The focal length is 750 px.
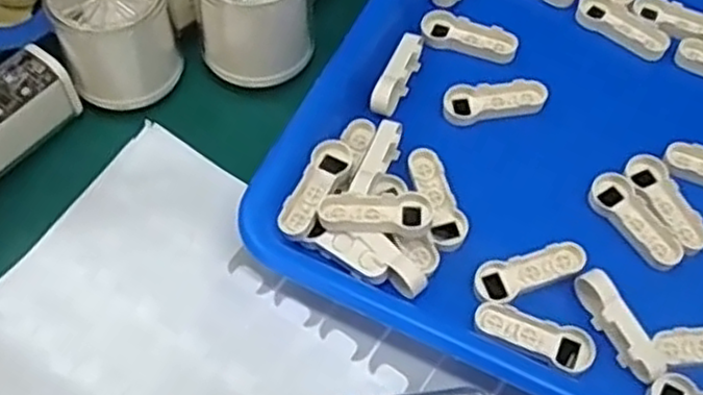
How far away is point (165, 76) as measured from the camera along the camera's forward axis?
38.1 cm

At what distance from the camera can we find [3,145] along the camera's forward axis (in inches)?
13.98

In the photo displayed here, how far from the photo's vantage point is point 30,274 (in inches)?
13.72

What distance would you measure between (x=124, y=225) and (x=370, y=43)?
0.151 meters

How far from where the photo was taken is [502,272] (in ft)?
1.096

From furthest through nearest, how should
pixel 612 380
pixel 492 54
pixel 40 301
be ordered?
pixel 492 54, pixel 40 301, pixel 612 380

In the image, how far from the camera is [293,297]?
337mm

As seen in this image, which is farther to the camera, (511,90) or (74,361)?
(511,90)

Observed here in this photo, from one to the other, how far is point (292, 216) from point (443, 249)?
0.230 ft

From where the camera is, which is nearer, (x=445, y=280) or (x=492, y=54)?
(x=445, y=280)

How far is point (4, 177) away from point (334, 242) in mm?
166

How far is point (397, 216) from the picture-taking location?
1.093 ft

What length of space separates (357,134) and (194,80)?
95 mm

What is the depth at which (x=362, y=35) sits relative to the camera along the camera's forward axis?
378 mm

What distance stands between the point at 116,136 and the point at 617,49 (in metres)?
0.263

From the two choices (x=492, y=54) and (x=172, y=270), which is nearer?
(x=172, y=270)

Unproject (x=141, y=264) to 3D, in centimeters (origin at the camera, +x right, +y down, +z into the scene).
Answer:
(-9.9, 3.1, 35.0)

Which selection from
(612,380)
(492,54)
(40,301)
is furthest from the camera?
(492,54)

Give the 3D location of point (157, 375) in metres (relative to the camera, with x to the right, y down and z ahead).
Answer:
(-0.084, 0.078, 0.325)

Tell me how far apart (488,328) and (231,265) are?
4.71 inches

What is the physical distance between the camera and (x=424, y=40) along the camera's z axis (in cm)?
39.2

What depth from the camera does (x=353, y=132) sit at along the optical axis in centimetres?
36.8

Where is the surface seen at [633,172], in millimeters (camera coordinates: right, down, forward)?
(133, -12, 355)
